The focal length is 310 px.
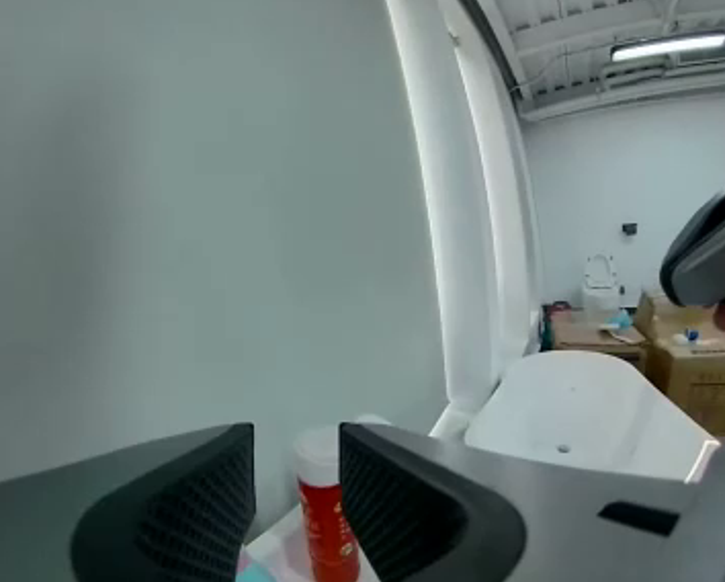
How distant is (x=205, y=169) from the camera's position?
417mm

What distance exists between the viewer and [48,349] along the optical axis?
242 mm

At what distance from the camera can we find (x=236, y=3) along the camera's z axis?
449 mm

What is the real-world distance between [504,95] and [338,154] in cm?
270.8

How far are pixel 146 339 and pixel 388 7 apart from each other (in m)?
1.518

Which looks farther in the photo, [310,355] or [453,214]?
[453,214]

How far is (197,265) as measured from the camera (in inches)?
16.01

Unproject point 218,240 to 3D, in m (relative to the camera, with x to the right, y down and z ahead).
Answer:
(-0.220, -0.077, 0.436)

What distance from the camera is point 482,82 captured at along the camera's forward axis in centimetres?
178.8

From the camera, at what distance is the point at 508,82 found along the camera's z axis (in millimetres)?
2819

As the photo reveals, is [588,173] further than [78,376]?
Yes

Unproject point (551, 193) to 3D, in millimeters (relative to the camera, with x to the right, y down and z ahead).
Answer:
(2305, -1127, 3430)

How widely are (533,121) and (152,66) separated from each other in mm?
4270

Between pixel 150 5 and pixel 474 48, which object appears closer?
pixel 150 5

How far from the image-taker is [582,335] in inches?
73.68

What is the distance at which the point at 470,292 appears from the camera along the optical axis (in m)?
1.140

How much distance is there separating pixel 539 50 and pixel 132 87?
3.124 metres

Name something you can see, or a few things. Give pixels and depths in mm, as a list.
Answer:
- spray bottle (328,531): 285 mm
